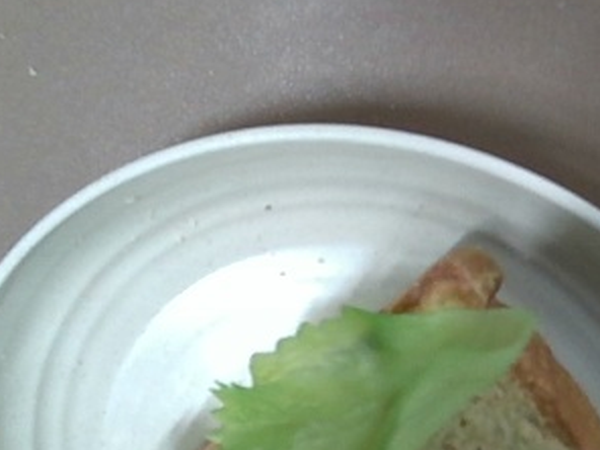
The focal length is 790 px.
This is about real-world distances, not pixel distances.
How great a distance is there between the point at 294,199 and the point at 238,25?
1.60 inches

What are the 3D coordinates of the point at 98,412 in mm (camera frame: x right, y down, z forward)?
(-51, 48, 204)

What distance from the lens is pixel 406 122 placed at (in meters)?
0.17

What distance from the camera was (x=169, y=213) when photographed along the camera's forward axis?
17.8cm

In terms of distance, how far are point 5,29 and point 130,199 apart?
5.5 cm

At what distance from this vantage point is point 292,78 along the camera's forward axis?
0.590 feet

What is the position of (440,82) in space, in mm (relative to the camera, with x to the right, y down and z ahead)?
(31, -31, 171)

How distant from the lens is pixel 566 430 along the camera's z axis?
0.500 feet

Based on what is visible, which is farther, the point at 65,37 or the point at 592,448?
the point at 65,37

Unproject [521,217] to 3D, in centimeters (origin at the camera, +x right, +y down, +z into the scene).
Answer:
(4.6, -0.2, 15.8)

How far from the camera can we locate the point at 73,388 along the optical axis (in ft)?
0.66

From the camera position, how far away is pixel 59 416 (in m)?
0.20

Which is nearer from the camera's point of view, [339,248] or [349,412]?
[349,412]

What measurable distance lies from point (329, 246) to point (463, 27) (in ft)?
0.18

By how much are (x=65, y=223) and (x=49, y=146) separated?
32 mm

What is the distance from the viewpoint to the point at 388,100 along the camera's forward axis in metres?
0.17

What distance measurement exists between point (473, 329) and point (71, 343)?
0.10m

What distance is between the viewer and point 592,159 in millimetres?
166

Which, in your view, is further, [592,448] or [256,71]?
[256,71]

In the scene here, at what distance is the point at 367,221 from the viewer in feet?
0.56
